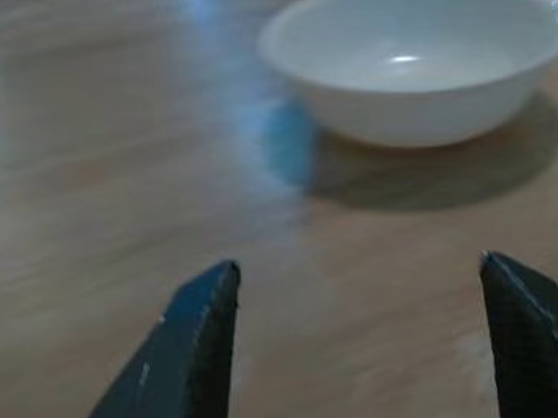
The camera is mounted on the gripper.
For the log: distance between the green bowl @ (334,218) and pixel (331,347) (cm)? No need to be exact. No green bowl in this image.
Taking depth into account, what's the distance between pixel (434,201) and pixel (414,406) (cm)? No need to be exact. Approximately 10 cm.
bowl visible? Yes.
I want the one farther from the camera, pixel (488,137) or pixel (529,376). Pixel (488,137).
